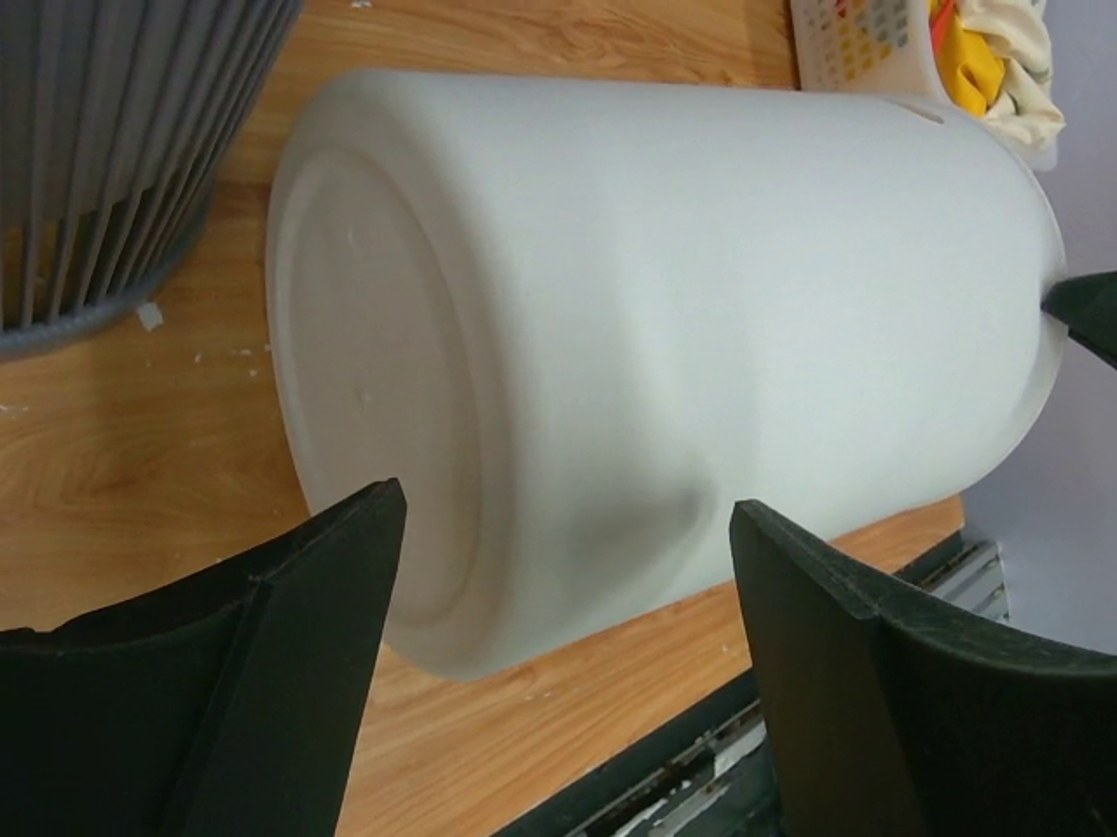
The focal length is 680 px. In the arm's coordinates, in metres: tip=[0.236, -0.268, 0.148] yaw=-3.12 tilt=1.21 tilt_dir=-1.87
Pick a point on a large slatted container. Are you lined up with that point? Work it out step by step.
Large slatted container: at (126, 95)
Spot straight below the gripper: (565, 509)
Error right in the picture ≈ -0.091 m
Error up in the picture ≈ 0.054 m
Picture right, in the arm's axes = (cos(yaw), sin(yaw)) = (cos(-3.12), sin(-3.12)) = (-1.000, -0.022)
Picture up, in the arm's axes = (-sin(yaw), cos(yaw)) = (0.022, -1.000)
Move = error right × picture right + error up × picture up = -0.091 × (-1.000, -0.022) + 0.054 × (0.022, -1.000) = (0.092, -0.052) m
Target = tip + move = (0.236, -0.268) + (0.092, -0.052) = (0.328, -0.320) m
Length of the move = √(0.092² + (-0.052)²) = 0.106 m
Lined up (within 0.02 m)? 0.106 ≥ 0.02, so no
